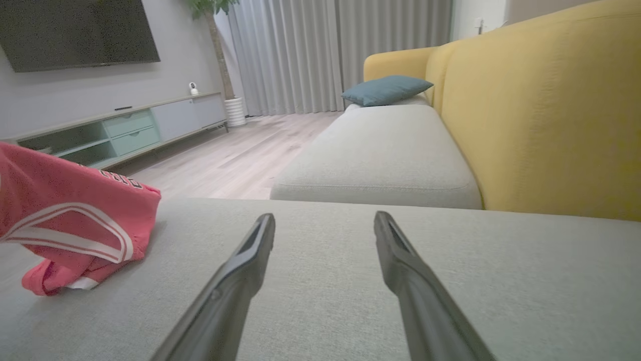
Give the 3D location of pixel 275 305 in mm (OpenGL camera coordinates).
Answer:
(-51, -117, -275)

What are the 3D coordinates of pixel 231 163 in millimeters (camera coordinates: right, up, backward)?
(-734, 304, -2027)

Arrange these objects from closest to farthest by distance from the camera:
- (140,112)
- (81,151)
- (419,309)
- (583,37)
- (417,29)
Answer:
(419,309) < (583,37) < (81,151) < (140,112) < (417,29)

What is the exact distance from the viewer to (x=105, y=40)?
2015mm

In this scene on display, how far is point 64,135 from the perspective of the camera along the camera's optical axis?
166.9cm

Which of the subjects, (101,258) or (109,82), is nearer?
(101,258)

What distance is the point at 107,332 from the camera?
0.906 feet

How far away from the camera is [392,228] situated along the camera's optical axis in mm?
98

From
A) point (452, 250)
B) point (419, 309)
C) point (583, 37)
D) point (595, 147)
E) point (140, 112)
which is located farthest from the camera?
point (140, 112)

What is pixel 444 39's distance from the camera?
2988 millimetres

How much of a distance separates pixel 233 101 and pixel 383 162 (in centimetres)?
320.8

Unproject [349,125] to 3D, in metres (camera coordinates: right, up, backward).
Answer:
(0.129, 0.339, -1.115)

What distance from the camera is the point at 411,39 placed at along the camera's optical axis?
309.9 centimetres

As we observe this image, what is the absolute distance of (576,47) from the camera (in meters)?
0.361

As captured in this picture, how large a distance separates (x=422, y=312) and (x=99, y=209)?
0.473 meters

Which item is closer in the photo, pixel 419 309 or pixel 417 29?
pixel 419 309

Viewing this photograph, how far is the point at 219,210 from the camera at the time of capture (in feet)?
1.693

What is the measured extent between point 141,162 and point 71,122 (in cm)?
79.3

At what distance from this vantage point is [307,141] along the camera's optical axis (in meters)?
2.375

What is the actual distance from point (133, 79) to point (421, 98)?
2.676 meters

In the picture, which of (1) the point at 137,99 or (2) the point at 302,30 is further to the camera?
(2) the point at 302,30

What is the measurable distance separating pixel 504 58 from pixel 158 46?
3262mm

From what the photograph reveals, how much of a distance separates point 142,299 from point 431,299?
1.215 ft
